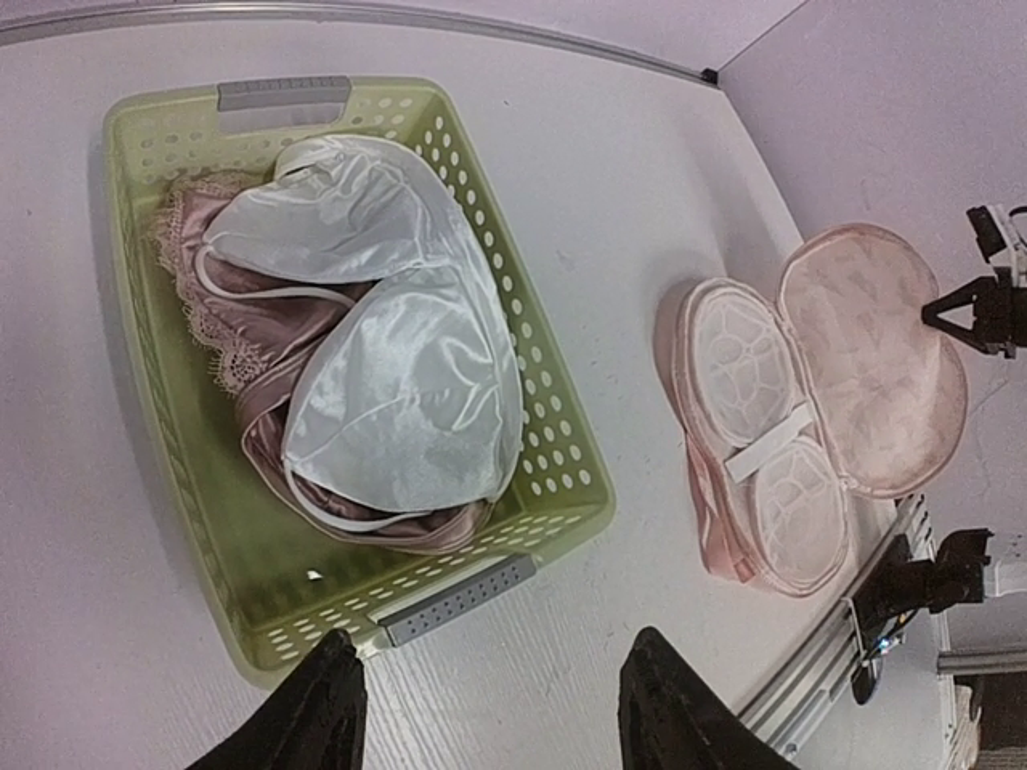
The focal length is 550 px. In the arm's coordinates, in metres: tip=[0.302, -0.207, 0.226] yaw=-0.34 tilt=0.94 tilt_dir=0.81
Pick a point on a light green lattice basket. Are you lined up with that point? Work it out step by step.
Light green lattice basket: at (283, 584)
Going straight down, the gripper lands at: (303, 605)
Offset right in the image ≈ -0.011 m
Offset up in the image ≈ 0.010 m
Image right, in the arm's axes = (cos(yaw), sin(yaw)) = (cos(-0.34), sin(-0.34)) = (0.943, -0.333)
Image up, in the arm's axes = (-sin(yaw), cos(yaw)) = (0.333, 0.943)
Move = offset right × image right + offset up × image up = -0.011 × (0.943, -0.333) + 0.010 × (0.333, 0.943) = (-0.007, 0.013) m
Goal = tip + move = (0.302, -0.207) + (-0.007, 0.013) = (0.295, -0.194) m
Length of the move = √((-0.007)² + 0.013²) = 0.015 m
Lined up (within 0.02 m)? 0.015 < 0.02, so yes
